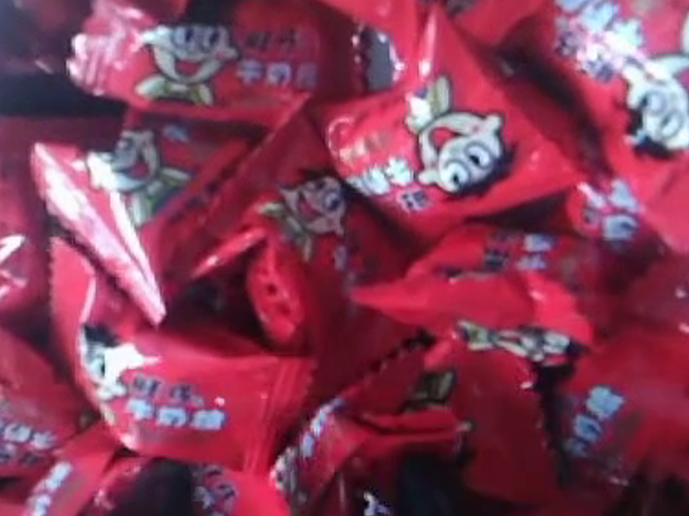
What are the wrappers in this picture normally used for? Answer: They are normally used to keep individual sweets clean and fresh until someone eats them.
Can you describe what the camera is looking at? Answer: The view is filled with a loose pile of shiny, mostly red packets lying at all angles. Many of them carry a cartoon character with dark hair and pale lettering. The picture is somewhat blurry, with dark gaps showing between some of the packets.
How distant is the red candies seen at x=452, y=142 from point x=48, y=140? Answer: around 5.8 cm
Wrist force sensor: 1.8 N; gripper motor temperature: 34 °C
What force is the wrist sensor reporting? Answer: The wrist force sensor is reporting 1.8 N.
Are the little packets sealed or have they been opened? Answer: They look sealed.
